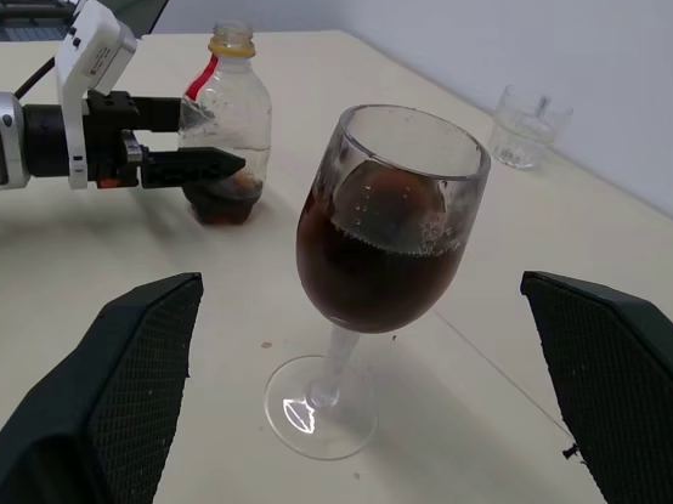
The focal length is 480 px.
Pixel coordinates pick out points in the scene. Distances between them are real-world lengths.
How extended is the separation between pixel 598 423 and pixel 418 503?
0.205 m

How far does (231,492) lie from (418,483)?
0.101m

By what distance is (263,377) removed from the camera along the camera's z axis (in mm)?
291

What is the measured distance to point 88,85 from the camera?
277 mm

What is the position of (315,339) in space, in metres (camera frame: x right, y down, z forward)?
(-0.015, 0.058, 0.323)

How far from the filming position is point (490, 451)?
0.292m

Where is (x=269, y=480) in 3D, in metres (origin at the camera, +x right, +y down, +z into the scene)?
(-0.035, 0.117, 0.246)

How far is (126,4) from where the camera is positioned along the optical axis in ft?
2.920

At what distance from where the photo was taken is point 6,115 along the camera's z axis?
0.895 feet

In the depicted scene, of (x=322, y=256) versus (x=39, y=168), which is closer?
(x=322, y=256)

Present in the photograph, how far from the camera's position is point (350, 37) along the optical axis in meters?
0.858

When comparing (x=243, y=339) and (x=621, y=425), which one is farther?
(x=243, y=339)

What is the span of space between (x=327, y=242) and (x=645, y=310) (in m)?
0.119

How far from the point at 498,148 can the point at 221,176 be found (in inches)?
15.34

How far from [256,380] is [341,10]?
2.573 feet

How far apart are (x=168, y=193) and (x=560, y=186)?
463 millimetres

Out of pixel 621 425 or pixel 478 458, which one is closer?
pixel 621 425

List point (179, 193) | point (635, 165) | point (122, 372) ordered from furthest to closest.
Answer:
point (635, 165) > point (179, 193) > point (122, 372)

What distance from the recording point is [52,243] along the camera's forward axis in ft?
1.085

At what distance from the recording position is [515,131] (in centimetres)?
58.7

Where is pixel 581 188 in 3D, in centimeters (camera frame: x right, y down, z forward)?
(30.5, -7.9, 60.8)

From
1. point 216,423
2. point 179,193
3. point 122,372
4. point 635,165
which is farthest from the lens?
point 635,165

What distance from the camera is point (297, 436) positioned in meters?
0.267
